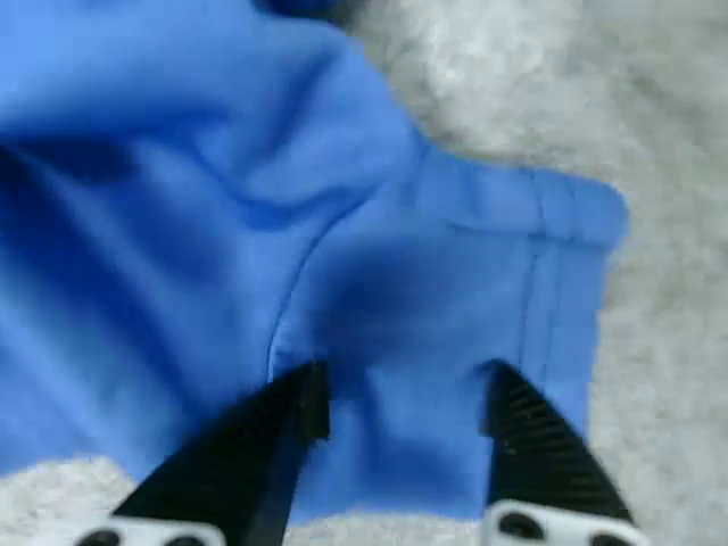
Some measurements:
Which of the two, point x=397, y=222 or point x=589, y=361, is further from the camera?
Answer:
Point x=589, y=361
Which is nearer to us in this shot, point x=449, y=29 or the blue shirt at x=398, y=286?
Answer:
Point x=449, y=29
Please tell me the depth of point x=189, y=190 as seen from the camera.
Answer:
95 mm
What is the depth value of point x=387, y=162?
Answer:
91 mm
